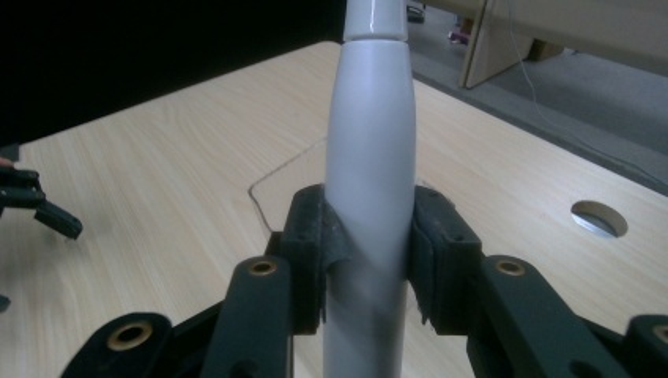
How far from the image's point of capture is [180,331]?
6.2 cm

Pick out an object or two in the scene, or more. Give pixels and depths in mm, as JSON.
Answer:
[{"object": "white handle", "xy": [371, 181], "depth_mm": 84}]

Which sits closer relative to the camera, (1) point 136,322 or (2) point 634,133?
(1) point 136,322

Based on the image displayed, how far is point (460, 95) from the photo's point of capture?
1.873m

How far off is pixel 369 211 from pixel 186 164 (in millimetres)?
389

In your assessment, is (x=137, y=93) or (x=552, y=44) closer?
(x=137, y=93)

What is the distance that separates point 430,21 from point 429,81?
3.217 ft

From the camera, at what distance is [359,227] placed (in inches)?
3.41

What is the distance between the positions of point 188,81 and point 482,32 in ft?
5.231

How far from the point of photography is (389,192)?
85mm

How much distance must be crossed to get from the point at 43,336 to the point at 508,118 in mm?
1875

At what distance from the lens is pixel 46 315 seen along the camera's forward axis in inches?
11.37

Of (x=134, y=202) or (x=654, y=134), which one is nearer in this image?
(x=134, y=202)

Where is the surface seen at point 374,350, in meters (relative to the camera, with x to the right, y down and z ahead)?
(0.011, 0.044, 0.093)

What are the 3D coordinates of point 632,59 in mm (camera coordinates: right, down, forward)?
(1170, -511, 1325)

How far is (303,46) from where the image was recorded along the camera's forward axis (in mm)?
704

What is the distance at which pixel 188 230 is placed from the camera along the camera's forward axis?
13.73 inches

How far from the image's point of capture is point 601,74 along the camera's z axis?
199.4 cm
